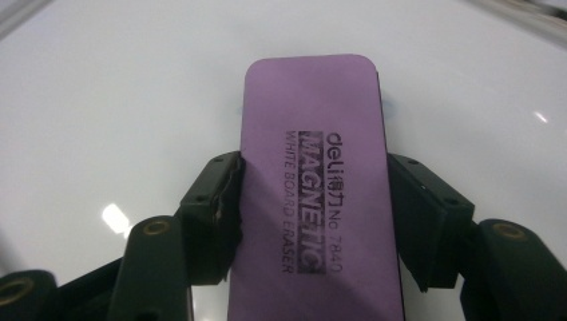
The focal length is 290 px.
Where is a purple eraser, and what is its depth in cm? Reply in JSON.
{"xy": [316, 272], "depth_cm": 8.1}
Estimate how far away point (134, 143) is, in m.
0.141
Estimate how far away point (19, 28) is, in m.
0.175
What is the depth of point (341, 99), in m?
0.098
